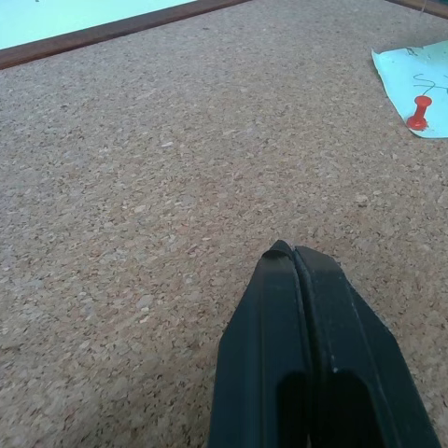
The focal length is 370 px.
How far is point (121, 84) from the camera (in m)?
0.174
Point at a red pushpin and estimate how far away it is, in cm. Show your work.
Location: (416, 121)
Endpoints: (415, 130), (422, 95)
Apparent size = sqrt((422 - 415)^2 + (130 - 95)^2) = 36 px
Actual size: about 1.5 cm
Distance from the camera = focal length * actual size / apparent size = 370 * 1.5 / 36 = 15.4 cm
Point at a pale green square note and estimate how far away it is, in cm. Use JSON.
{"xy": [435, 70], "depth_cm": 19.9}
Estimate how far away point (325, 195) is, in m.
0.130
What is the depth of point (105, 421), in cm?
8.0
